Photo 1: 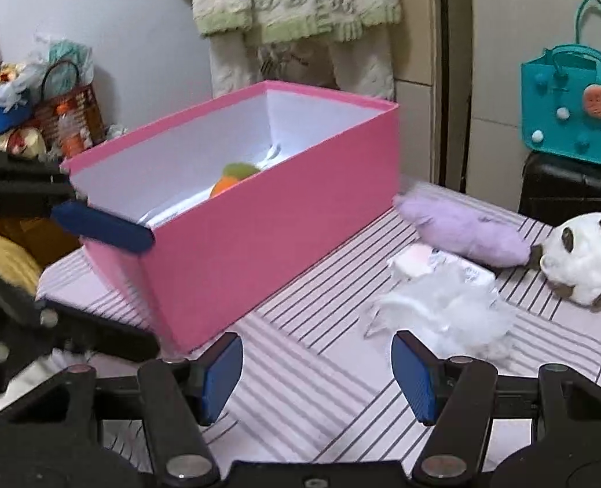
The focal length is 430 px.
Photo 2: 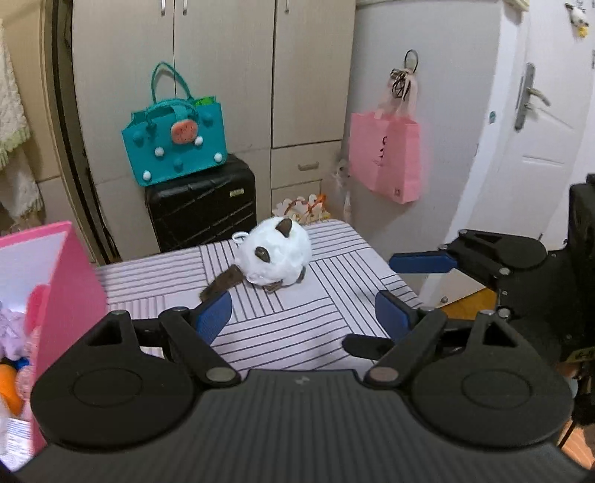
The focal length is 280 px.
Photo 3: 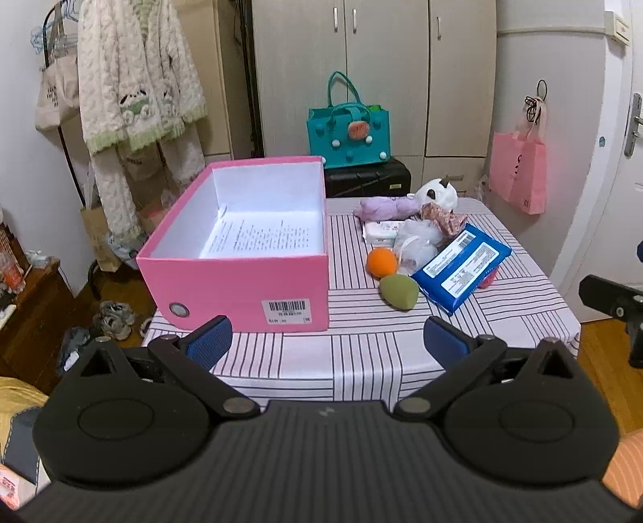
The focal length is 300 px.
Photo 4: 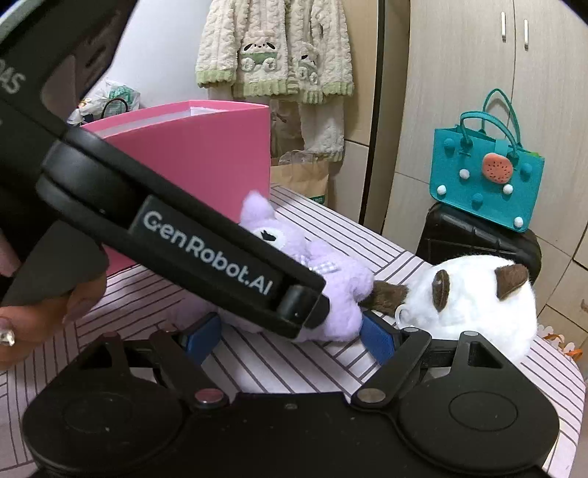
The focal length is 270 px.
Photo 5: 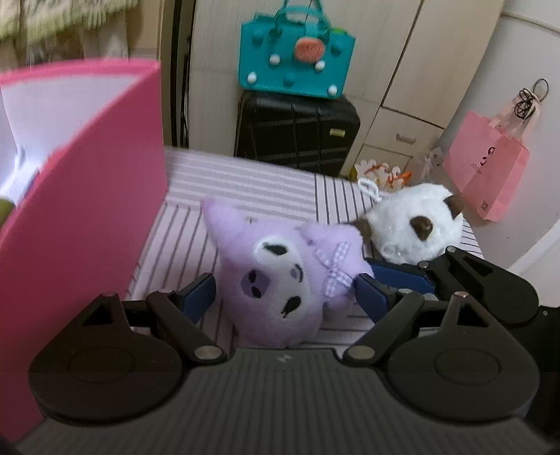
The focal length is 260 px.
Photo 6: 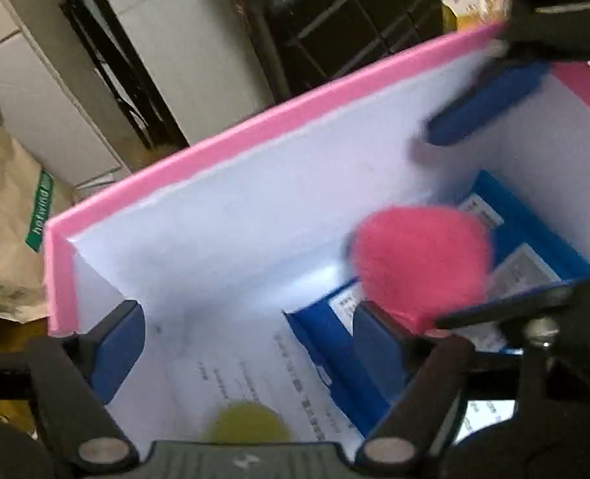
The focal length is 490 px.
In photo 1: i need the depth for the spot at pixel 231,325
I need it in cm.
approximately 33.4 cm

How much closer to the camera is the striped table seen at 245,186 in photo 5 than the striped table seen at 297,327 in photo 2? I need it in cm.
3.9 cm

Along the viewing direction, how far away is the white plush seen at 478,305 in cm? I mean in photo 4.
approximately 10.1 cm

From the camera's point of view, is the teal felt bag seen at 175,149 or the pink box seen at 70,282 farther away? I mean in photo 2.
the teal felt bag

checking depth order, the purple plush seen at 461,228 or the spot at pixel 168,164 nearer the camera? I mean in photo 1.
the purple plush seen at 461,228

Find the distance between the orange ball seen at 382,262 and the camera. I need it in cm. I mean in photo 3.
approximately 38.5 cm

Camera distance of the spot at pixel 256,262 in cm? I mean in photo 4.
approximately 6.8 cm

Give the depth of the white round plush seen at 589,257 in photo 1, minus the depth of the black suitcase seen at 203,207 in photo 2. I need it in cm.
-53.3 cm

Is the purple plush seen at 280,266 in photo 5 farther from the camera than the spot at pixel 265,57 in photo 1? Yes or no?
no

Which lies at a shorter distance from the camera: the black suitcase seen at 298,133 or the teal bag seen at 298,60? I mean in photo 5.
the teal bag

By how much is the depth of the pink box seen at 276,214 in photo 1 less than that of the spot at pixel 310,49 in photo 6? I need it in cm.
40.2 cm

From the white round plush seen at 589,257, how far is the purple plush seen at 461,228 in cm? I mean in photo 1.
approximately 10.6 cm

